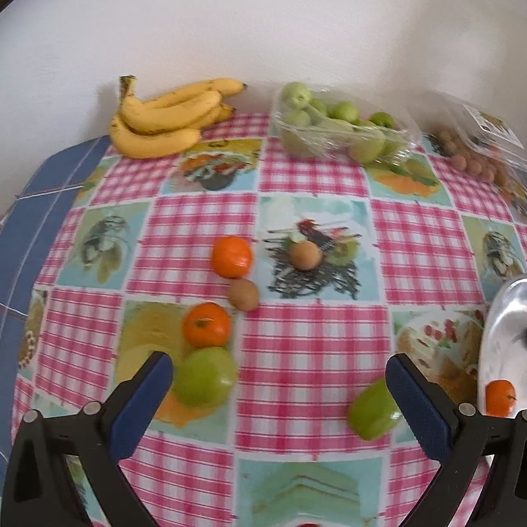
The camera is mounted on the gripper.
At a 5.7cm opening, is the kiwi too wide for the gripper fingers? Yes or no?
no
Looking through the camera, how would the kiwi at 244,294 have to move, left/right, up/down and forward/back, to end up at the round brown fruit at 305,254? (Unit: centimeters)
4.9cm right, then 3.3cm up, then 1.7cm forward
